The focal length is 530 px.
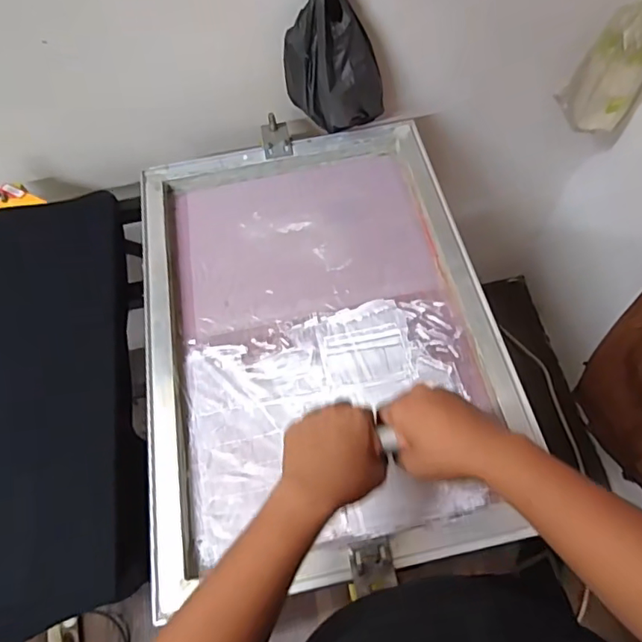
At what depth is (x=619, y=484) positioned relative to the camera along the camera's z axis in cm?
139.2

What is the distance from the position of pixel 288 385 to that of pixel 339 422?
0.206 meters

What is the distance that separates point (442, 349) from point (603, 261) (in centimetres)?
75.7

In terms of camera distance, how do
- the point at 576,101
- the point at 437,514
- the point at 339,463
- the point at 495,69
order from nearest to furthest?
the point at 339,463, the point at 437,514, the point at 576,101, the point at 495,69

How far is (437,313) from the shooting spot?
2.443ft

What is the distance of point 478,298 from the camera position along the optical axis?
2.362 ft

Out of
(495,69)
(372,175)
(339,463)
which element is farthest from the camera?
(495,69)

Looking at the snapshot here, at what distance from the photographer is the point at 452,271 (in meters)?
0.752

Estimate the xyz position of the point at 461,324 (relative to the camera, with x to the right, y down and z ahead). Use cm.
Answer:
(19.5, 0.5, 73.2)

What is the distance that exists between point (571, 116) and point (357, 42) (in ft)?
1.706

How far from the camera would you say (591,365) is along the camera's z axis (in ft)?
4.088

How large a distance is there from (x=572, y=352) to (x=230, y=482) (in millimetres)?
1144

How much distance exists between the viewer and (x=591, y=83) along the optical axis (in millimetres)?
977

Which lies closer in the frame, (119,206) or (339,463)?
(339,463)

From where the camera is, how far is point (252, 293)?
0.788 meters

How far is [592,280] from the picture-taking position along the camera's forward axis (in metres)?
1.305

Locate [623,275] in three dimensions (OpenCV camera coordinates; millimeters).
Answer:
(687, -102, 1187)

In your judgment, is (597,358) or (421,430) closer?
(421,430)

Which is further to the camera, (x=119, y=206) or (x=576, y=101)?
(x=576, y=101)

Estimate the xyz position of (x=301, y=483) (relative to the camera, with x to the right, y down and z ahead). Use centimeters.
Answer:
(-1.6, 14.0, 46.3)

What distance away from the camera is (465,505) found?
24.52 inches

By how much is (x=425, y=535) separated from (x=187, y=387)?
1.163 ft

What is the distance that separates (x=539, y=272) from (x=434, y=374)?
1011mm
